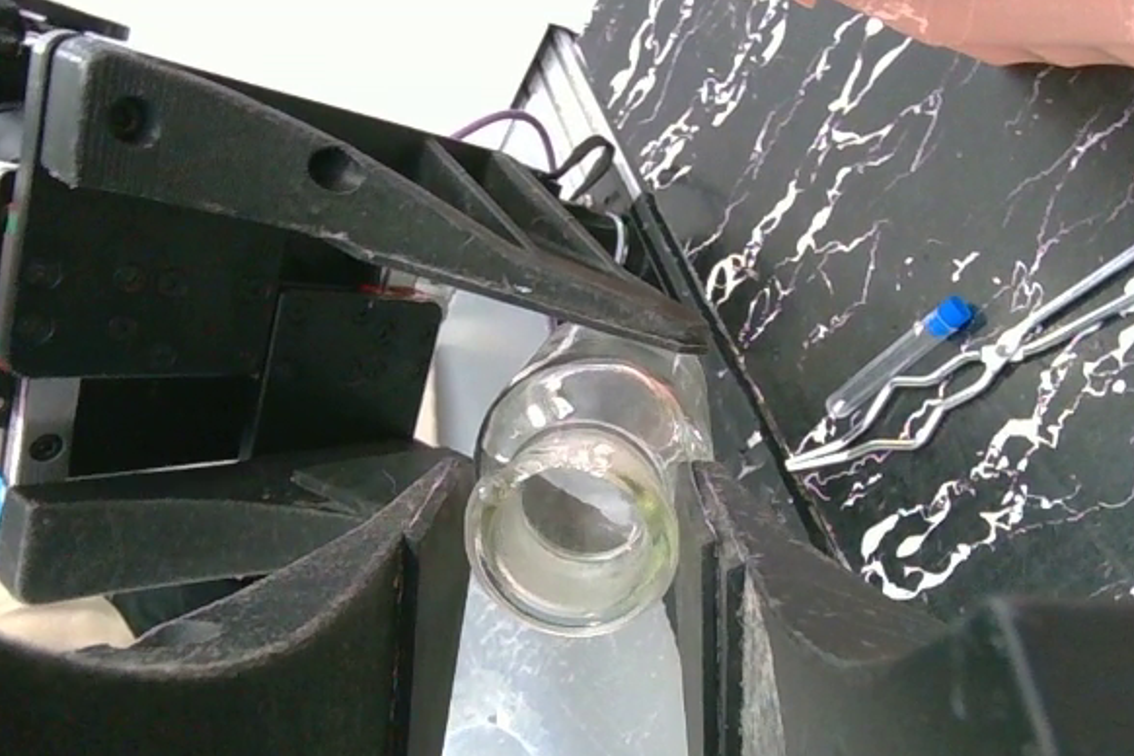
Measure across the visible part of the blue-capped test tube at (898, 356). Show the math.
Physical size ≈ 8.7 cm
Opposite edges: (828, 412), (968, 302)
Size in the image = √((968 - 828)² + (412 - 302)²) = 178 px
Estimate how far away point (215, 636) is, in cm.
6.9
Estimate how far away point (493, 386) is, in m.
0.797
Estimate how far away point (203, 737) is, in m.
0.051
